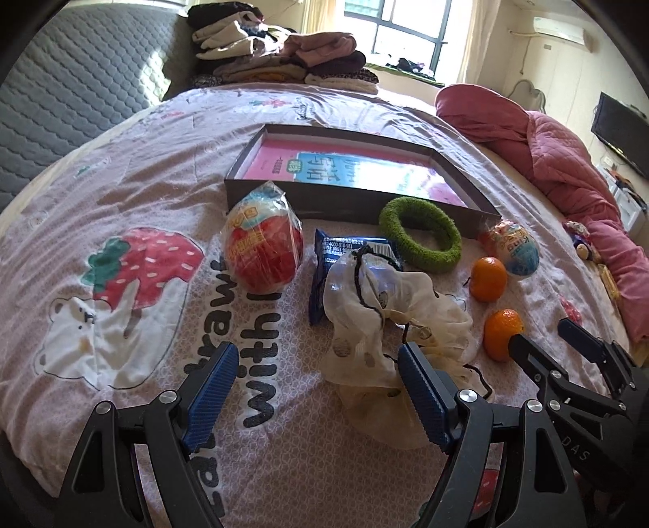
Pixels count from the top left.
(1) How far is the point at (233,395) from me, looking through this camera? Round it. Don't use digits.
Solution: Twelve centimetres
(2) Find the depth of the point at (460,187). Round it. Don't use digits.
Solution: Thirty-one centimetres
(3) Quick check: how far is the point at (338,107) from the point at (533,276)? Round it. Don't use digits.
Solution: Sixty-four centimetres
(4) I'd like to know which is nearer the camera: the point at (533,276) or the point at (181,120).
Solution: The point at (533,276)
